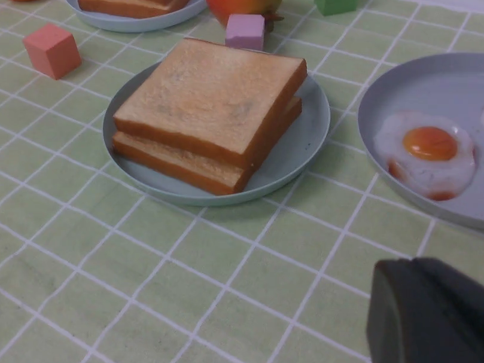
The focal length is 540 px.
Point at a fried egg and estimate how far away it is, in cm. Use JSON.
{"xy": [424, 146], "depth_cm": 40.9}
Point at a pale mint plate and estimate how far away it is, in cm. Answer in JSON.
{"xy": [291, 155], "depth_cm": 42.8}
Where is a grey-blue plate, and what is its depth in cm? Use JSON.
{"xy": [446, 84], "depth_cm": 46.5}
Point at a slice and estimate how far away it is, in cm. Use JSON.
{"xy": [217, 176], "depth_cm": 39.6}
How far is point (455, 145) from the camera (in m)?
0.41
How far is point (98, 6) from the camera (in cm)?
60.5
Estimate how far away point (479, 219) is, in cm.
35.0
